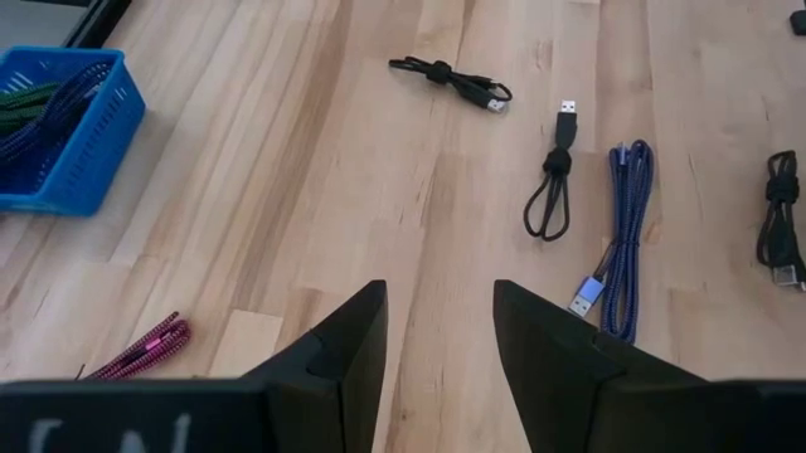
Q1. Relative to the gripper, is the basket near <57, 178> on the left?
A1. yes

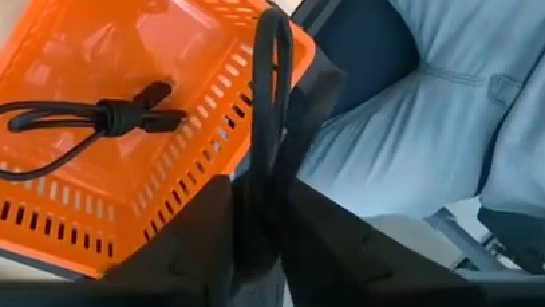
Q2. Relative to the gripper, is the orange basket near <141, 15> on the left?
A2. yes

